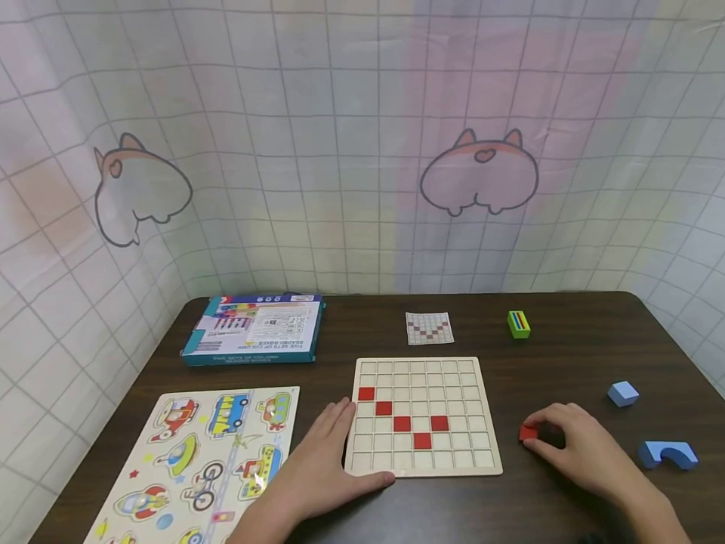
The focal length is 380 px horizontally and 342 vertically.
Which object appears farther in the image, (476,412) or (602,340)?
(602,340)

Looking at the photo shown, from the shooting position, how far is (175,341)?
2.516 ft

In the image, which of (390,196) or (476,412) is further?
(390,196)

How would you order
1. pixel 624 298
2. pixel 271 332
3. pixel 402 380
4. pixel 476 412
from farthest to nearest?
pixel 624 298
pixel 271 332
pixel 402 380
pixel 476 412

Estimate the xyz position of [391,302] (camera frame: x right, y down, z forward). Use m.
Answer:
(0.066, 0.075, 0.840)

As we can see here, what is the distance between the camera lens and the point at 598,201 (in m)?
0.675

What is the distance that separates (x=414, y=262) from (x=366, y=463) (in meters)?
0.430

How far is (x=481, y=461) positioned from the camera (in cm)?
52.6

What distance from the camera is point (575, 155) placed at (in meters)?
0.608

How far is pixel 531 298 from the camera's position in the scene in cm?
83.8

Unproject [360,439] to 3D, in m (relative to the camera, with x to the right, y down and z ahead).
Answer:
(-0.002, 0.281, 0.572)

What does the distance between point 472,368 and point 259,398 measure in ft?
1.206

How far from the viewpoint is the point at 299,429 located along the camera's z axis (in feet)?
1.960

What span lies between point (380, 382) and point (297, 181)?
419 millimetres

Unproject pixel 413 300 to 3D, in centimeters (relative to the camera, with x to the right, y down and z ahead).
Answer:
(11.4, 7.1, 84.2)

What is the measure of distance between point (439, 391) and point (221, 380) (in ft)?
1.244

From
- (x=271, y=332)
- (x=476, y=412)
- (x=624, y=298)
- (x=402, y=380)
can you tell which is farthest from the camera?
(x=624, y=298)

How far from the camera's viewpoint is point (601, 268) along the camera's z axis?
2.598ft

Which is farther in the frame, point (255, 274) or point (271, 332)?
point (255, 274)

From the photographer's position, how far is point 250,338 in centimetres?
72.8

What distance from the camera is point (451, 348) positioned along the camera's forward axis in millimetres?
712

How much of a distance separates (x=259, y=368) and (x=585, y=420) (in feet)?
1.773

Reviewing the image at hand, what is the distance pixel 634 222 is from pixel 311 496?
0.777 metres
